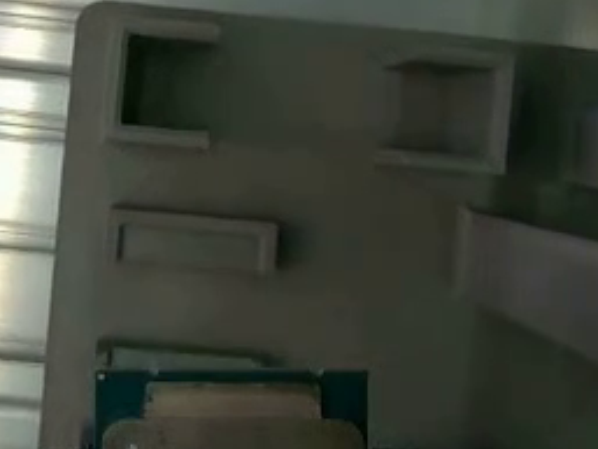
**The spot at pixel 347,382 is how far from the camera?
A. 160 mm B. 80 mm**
A.

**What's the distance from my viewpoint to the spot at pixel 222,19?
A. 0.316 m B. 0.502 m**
A.

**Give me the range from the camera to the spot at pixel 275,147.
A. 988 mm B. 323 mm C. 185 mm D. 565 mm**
B.

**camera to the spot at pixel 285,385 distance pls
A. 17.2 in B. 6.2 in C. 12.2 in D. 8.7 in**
B.

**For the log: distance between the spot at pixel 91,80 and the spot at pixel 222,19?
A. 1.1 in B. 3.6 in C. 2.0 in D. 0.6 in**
C.

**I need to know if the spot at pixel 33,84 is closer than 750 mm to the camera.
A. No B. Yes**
B.

